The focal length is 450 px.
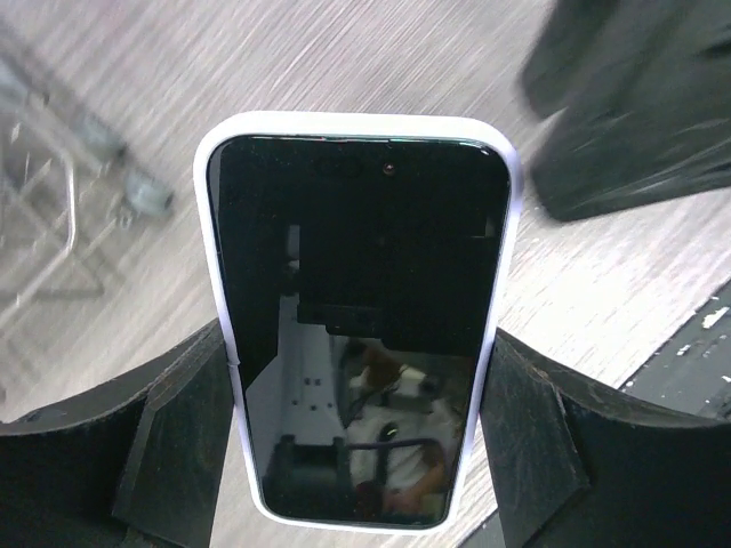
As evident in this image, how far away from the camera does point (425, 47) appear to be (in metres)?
0.277

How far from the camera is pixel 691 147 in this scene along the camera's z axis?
0.235 ft

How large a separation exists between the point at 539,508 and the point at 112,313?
0.285m

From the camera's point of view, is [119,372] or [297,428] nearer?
[297,428]

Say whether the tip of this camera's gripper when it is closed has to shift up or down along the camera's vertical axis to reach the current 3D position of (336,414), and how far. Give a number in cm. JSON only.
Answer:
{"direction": "down", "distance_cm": 2.3}

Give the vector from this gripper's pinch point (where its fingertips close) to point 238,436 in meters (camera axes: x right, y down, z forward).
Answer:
(-0.077, 0.082, 0.130)

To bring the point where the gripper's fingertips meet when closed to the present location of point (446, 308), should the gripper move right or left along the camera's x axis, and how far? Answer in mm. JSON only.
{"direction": "right", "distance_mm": 24}

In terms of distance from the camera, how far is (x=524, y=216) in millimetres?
268

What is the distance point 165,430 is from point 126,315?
0.766 ft

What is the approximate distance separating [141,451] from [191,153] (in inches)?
9.84

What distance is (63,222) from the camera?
0.959 ft

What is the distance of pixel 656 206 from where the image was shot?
26.0 centimetres

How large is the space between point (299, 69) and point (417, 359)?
23.1 cm

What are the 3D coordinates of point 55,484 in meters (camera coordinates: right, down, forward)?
(-0.040, 0.027, 0.057)

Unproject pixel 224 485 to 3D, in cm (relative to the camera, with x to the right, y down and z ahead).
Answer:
(-8.9, 13.1, 27.9)

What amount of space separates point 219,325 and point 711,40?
124 millimetres

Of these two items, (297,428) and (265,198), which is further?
(297,428)

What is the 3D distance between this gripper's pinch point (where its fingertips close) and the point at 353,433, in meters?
0.032

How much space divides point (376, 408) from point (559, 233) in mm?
185

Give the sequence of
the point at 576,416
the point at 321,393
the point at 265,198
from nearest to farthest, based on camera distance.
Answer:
the point at 576,416, the point at 265,198, the point at 321,393

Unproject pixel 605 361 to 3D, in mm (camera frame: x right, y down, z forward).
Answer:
(140, 50, 260)

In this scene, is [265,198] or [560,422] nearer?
[560,422]

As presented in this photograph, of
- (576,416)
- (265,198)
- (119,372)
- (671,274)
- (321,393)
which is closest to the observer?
(576,416)

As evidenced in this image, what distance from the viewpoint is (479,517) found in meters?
0.264

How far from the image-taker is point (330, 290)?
0.115 metres

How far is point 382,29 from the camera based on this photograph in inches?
11.02

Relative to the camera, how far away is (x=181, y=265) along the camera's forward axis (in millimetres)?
287
